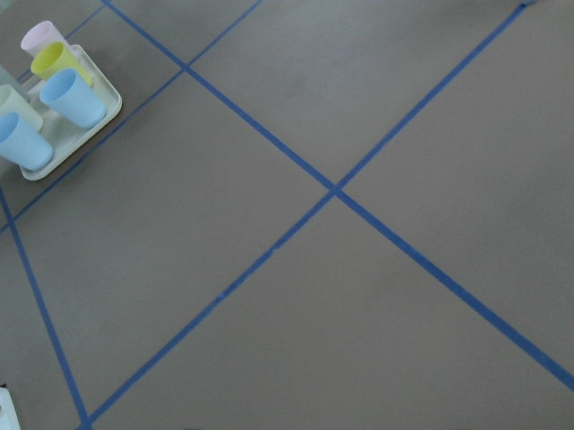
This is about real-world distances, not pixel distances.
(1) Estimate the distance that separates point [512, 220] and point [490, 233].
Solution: 0.025 m
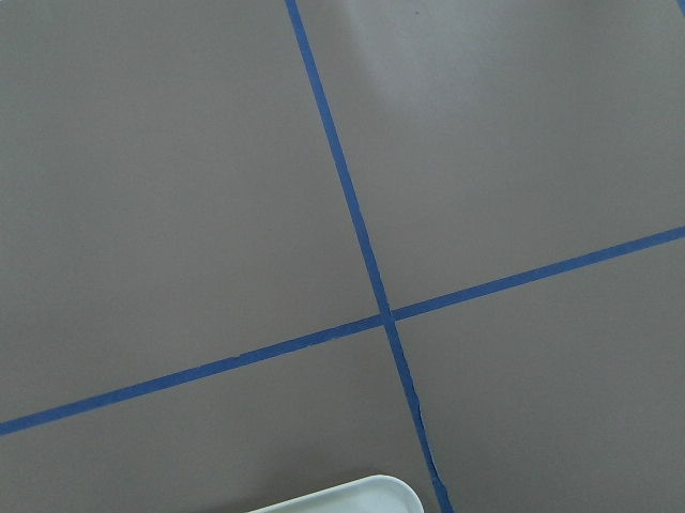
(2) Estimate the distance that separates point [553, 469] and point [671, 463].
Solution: 0.103 m
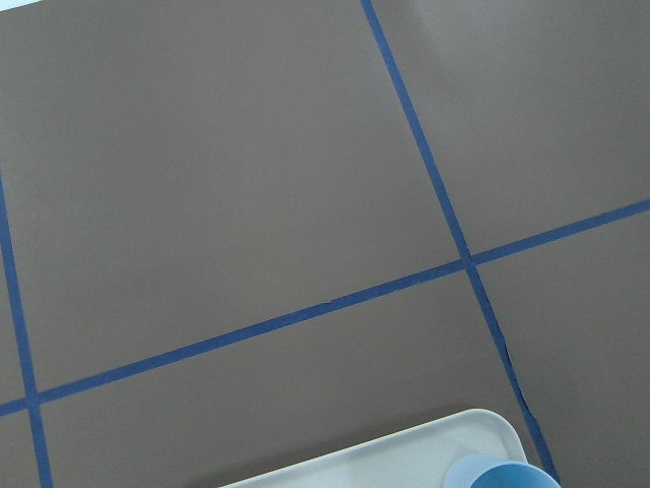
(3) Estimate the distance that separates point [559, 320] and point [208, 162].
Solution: 0.355 m
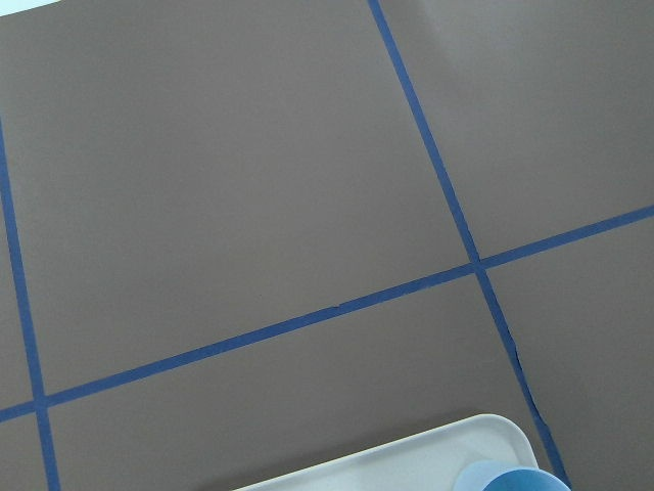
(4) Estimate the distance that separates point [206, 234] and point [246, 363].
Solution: 0.123 m
